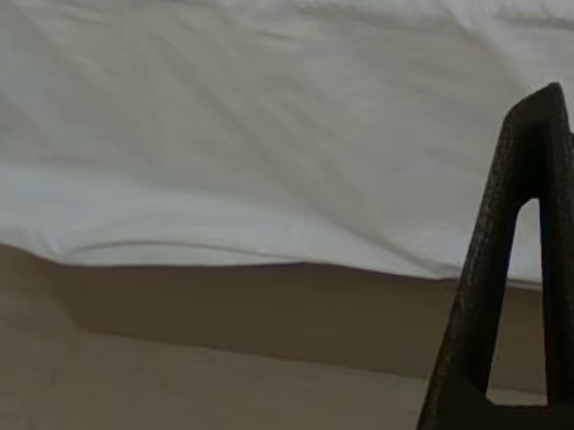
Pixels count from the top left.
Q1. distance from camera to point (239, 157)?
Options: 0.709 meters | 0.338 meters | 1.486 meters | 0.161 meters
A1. 0.709 meters

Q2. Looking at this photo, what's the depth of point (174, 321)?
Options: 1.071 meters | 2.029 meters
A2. 1.071 meters

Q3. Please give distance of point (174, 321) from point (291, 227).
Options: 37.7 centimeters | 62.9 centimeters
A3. 37.7 centimeters

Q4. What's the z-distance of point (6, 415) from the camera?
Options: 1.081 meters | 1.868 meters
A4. 1.081 meters

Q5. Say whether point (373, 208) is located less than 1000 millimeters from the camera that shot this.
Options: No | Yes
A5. Yes

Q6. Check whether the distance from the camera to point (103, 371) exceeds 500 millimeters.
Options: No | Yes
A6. Yes

